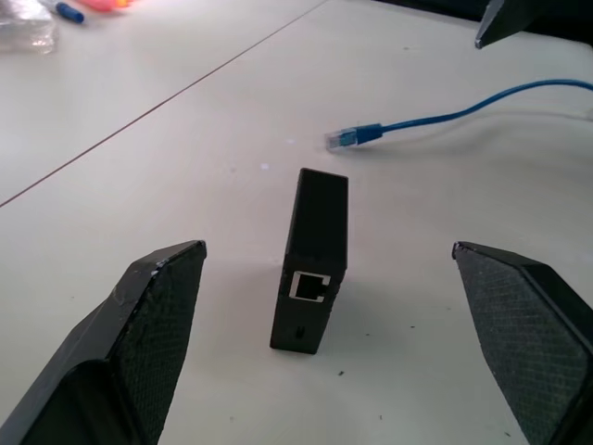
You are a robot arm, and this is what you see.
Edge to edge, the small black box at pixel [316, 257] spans 1.8cm.
